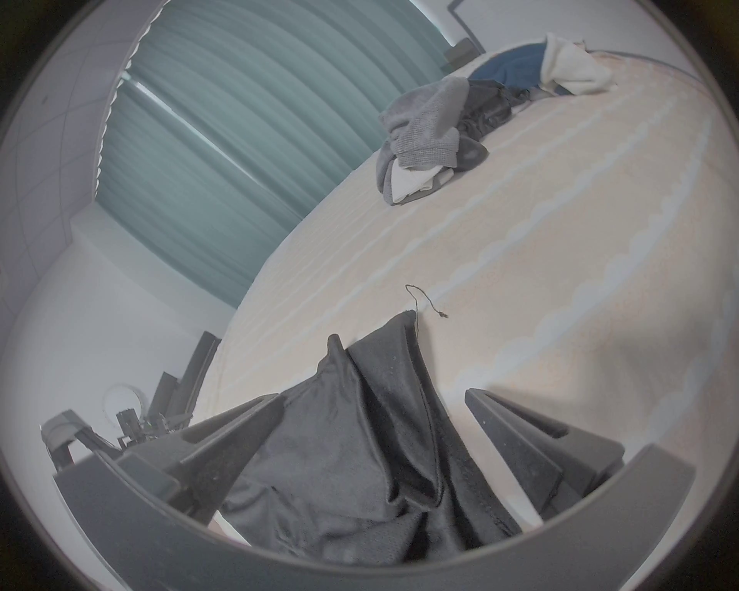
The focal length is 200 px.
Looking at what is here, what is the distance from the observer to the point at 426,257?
7.71 inches

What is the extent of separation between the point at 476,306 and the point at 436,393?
66 mm

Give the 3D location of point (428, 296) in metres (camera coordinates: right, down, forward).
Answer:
(0.051, 0.001, 0.167)

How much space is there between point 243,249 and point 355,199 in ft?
5.696

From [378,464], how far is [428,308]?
119mm

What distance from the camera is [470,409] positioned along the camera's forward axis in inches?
3.29

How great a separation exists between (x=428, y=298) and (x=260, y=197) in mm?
1804

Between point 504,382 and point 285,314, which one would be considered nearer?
point 504,382

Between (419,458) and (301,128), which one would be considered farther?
(301,128)

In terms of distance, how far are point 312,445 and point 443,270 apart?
7.75 inches

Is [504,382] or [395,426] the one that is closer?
[504,382]

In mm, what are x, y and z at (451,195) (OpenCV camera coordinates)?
(104, -126, 225)

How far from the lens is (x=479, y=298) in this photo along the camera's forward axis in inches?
5.20

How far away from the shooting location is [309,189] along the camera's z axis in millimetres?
1429

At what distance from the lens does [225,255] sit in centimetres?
177.1

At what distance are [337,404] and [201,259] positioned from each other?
8.075 feet

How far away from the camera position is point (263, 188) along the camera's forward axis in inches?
54.99

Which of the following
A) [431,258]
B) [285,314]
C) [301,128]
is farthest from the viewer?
[301,128]

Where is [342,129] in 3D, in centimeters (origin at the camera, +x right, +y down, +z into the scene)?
(-18.7, -116.4, 113.8)

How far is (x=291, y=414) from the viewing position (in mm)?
195

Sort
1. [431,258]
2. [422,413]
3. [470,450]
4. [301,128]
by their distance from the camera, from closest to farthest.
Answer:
[470,450] < [422,413] < [431,258] < [301,128]

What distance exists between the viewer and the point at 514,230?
137 mm

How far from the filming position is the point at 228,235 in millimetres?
1654
